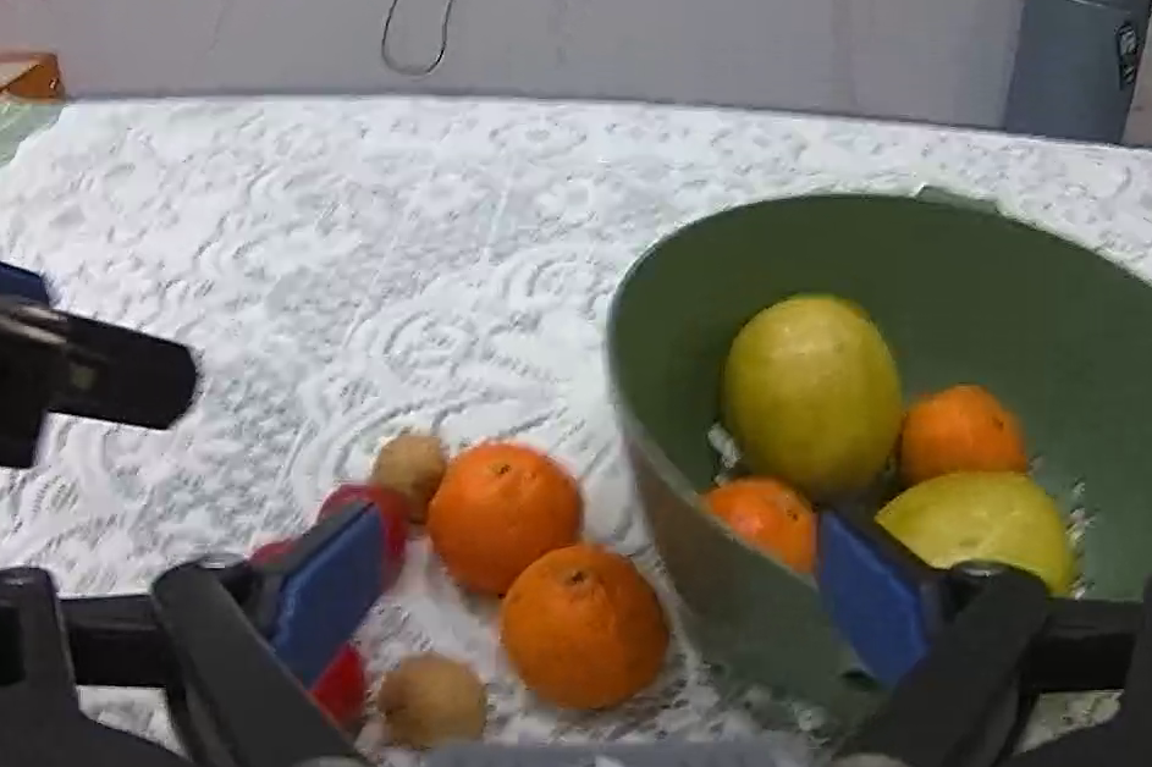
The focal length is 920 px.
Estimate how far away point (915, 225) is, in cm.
31.5
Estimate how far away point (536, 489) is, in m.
0.256
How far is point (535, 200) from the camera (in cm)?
48.7
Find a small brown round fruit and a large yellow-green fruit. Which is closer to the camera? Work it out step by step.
Small brown round fruit: at (429, 699), depth ≈ 20.9 cm
Large yellow-green fruit: at (809, 374), depth ≈ 27.1 cm
Comparison: 20.9 < 27.1
Answer: small brown round fruit
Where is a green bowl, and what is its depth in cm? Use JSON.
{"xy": [1148, 435], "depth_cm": 26.1}
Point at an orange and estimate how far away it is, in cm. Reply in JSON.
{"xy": [585, 633], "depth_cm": 21.7}
